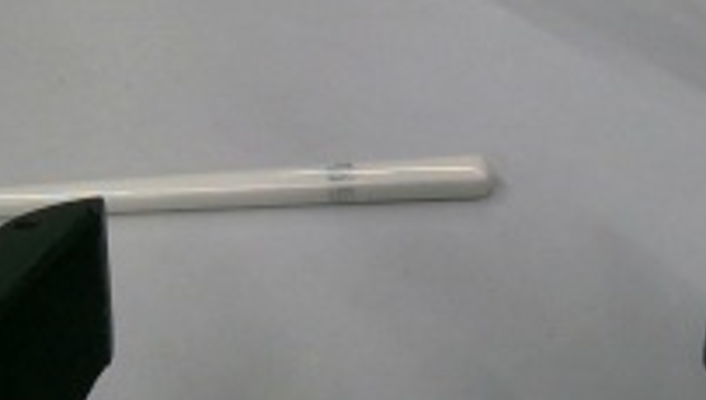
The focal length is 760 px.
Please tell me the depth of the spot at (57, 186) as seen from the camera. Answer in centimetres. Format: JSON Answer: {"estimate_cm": 16.8}
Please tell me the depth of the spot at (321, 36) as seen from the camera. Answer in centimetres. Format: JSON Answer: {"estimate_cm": 19.3}
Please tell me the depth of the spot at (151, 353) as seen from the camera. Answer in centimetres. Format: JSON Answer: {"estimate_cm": 14.2}
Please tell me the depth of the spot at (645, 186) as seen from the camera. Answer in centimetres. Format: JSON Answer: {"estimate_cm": 15.7}
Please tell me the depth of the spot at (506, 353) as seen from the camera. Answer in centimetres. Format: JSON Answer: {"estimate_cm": 13.7}
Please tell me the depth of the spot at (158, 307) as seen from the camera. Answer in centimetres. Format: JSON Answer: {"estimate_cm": 14.7}
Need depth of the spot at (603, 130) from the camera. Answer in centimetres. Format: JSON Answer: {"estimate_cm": 16.7}
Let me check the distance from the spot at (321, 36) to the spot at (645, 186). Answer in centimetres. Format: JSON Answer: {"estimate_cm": 8.7}
